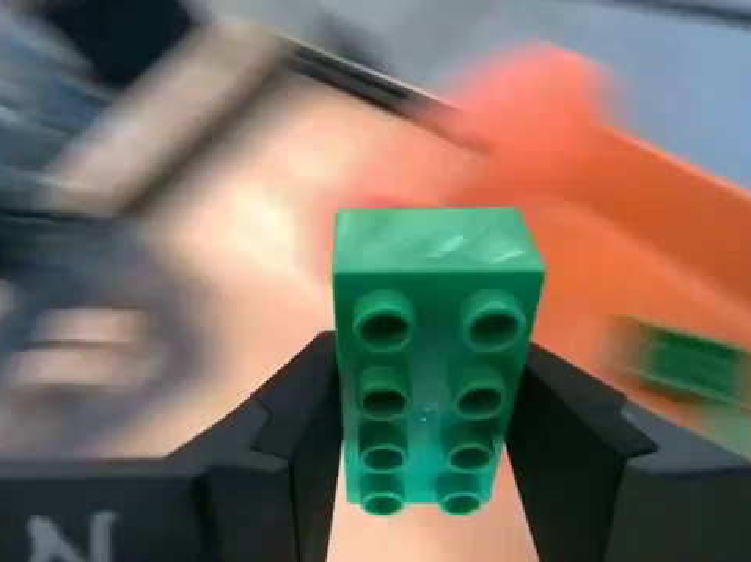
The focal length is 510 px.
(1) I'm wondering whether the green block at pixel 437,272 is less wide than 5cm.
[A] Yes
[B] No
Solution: [A]
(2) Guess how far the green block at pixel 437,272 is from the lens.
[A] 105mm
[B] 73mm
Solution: [B]
